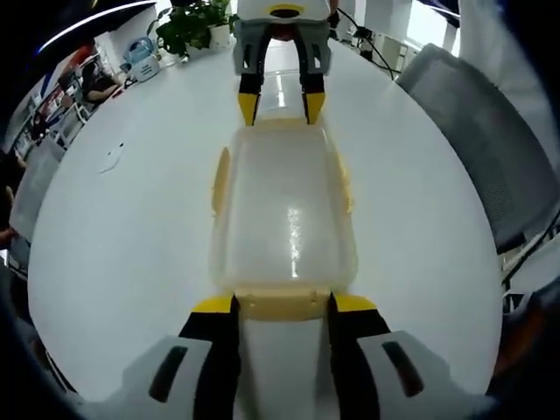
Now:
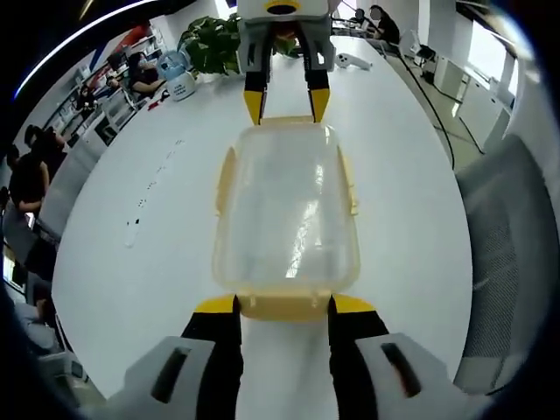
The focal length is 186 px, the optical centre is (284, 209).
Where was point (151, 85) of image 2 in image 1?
[105, 92]
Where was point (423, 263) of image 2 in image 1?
[390, 112]
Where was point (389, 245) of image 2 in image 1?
[357, 101]
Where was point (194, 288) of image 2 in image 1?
[193, 153]
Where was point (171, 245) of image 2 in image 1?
[163, 139]
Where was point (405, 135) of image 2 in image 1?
[347, 63]
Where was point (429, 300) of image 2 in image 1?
[410, 132]
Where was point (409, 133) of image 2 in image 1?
[350, 62]
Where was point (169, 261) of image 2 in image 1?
[160, 150]
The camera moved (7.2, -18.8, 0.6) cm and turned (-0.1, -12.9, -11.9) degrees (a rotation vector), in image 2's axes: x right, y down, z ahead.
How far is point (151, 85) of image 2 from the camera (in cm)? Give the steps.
In image 1: (105, 92)
Lens distortion: too large to triangulate
Depth by eye ≈ 102.2 cm
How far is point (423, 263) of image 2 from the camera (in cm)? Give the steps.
In image 1: (390, 112)
Lens distortion: too large to triangulate
Depth by eye ≈ 18.6 cm
